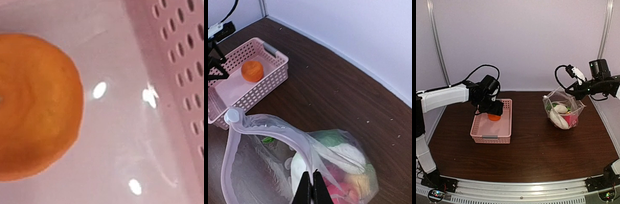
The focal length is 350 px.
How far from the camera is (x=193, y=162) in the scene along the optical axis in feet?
0.718

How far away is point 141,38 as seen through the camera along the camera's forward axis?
0.743 feet

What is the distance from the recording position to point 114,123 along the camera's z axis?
219 mm

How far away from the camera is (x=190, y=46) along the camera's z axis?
0.177 m

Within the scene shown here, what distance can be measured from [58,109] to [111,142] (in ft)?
0.211

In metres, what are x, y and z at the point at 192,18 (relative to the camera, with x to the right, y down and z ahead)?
(0.043, -0.040, 0.163)

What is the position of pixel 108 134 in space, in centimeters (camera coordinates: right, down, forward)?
(0.4, 2.0, 21.8)

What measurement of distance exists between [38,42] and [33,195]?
0.097 metres

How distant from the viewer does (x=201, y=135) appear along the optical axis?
19.5 centimetres

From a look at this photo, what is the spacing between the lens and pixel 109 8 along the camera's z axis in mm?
228

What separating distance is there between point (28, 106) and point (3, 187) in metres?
0.077

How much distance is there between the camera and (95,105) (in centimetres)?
22.0

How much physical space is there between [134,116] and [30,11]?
96 millimetres

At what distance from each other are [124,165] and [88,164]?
0.075 ft

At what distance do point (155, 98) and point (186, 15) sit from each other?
0.069 m

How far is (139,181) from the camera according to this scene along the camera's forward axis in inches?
8.50

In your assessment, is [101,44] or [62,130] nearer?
[62,130]

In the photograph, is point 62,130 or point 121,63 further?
point 121,63

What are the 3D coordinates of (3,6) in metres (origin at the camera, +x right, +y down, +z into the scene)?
(-0.066, -0.064, 0.224)

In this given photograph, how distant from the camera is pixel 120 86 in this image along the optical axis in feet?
0.730
